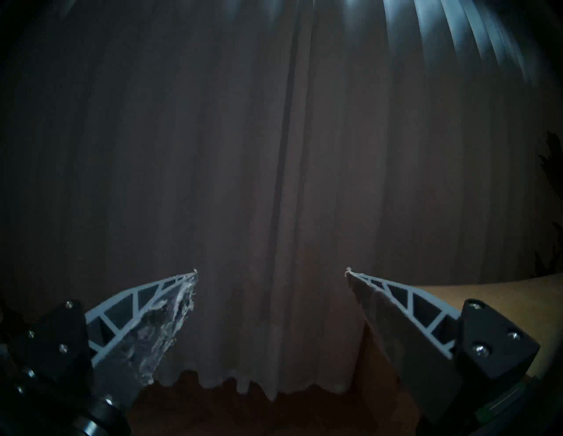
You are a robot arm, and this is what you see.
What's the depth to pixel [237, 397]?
0.855 m

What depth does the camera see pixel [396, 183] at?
0.955 m

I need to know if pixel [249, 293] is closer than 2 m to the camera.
yep

